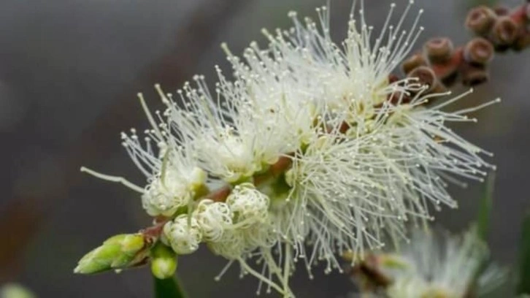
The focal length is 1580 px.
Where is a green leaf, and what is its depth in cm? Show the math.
Location: (485, 208)
Edges: (481, 239), (491, 172)
Size in the image = sqrt((491 - 481)^2 + (239 - 172)^2) = 68 px
Real size: about 1.0 cm
Depth = focal length * real size / size in the image = 1580 * 1.0 / 68 = 23.2 cm
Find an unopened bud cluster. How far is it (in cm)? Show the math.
Location: (223, 224)
Edges: (163, 240), (267, 212)
Size in the image = sqrt((267 - 163)^2 + (240 - 212)^2) = 108 px
Real size: about 1.4 cm
Depth = focal length * real size / size in the image = 1580 * 1.4 / 108 = 20.5 cm
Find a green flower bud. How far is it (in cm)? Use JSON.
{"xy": [113, 254], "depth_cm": 19.2}
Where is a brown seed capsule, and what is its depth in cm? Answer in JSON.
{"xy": [427, 79], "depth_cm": 21.3}
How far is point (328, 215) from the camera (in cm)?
21.2
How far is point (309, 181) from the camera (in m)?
0.21
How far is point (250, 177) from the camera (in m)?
0.21
